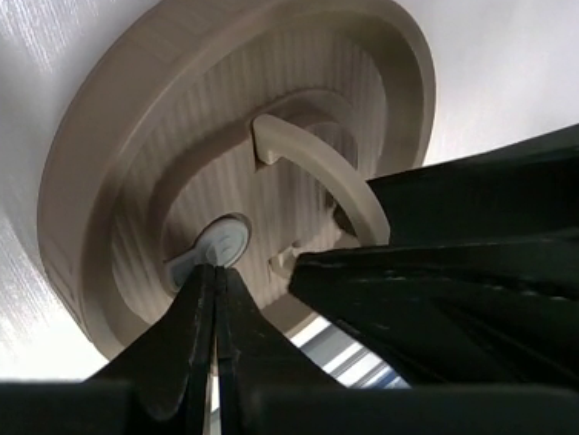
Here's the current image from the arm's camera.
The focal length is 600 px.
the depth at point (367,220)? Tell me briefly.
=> Somewhere near 0.141 m.
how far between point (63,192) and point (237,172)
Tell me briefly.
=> Just about 0.040 m.
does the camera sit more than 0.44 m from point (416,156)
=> No
